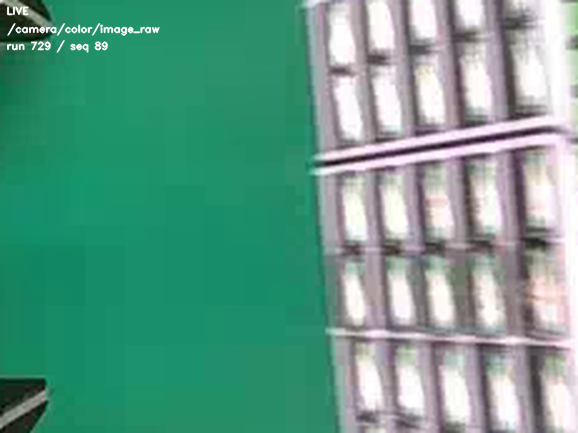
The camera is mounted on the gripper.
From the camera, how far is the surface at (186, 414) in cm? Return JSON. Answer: {"estimate_cm": 40.4}
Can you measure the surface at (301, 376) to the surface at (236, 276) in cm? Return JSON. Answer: {"estimate_cm": 12.4}
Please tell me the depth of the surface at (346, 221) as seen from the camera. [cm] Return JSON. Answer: {"estimate_cm": 52.5}
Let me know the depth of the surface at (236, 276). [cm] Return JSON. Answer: {"estimate_cm": 45.2}
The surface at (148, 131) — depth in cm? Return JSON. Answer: {"estimate_cm": 40.5}
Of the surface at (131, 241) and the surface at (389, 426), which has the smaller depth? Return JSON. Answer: {"estimate": "surface at (131, 241)"}
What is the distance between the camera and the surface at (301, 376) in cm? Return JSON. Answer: {"estimate_cm": 50.3}
